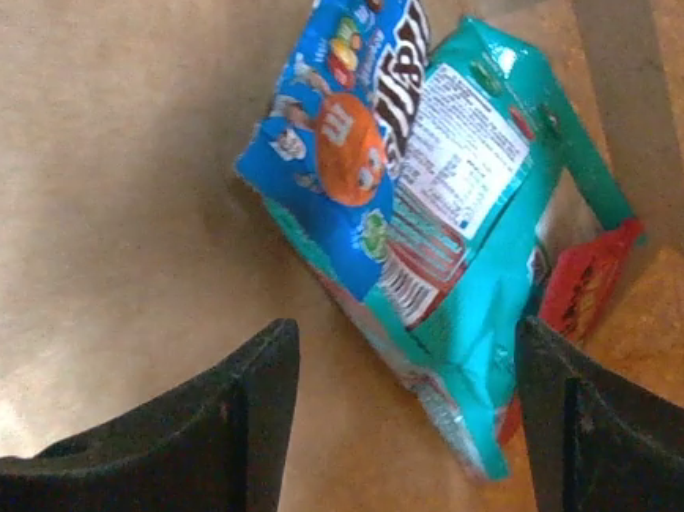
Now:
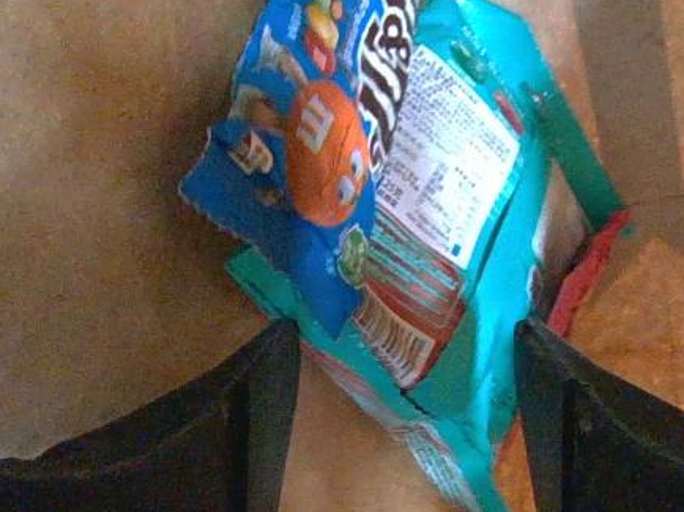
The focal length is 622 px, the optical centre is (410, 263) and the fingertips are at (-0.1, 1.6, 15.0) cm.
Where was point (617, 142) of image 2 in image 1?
[626, 158]
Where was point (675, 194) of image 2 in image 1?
[682, 205]
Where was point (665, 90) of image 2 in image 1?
[666, 110]
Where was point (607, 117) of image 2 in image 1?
[616, 135]
